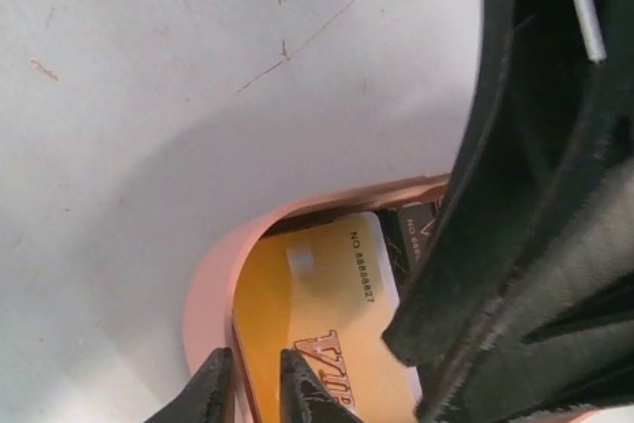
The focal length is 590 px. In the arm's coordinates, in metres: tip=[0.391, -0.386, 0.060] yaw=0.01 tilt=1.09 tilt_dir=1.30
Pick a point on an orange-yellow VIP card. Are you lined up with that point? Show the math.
Orange-yellow VIP card: at (317, 298)
Going straight down, the gripper lands at: (192, 362)
Offset right in the image ≈ 0.033 m
Offset up in the image ≈ 0.020 m
Image right, in the arm's axes = (cos(yaw), sin(yaw)) = (cos(0.01), sin(0.01)) = (1.000, 0.010)
Image up, in the arm's axes = (-sin(yaw), cos(yaw)) = (-0.010, 1.000)
Move = offset right × image right + offset up × image up = 0.033 × (1.000, 0.010) + 0.020 × (-0.010, 1.000) = (0.033, 0.020) m
Goal = tip + move = (0.391, -0.386) + (0.033, 0.020) = (0.424, -0.366) m
Distance to move = √(0.033² + 0.020²) = 0.039 m
Lined up (within 0.02 m)? 0.039 ≥ 0.02, so no
